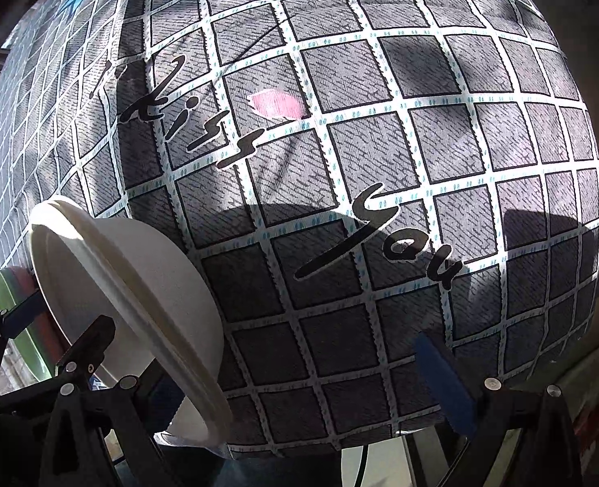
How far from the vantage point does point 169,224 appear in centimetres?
12.7

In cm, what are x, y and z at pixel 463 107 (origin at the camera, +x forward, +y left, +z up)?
(9.4, -8.3, 7.2)

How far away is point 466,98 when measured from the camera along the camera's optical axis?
3.65 inches

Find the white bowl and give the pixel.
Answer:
[145, 305]

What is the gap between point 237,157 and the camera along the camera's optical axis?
11.6cm

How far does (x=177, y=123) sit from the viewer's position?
114mm

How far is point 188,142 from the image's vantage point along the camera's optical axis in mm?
116

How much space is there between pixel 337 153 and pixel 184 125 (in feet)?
0.271

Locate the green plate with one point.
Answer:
(11,305)

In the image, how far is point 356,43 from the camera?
0.310 ft

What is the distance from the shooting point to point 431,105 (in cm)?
9.8

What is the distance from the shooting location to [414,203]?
0.111 m

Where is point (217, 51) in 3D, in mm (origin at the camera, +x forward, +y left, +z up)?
(102, 46, 106)
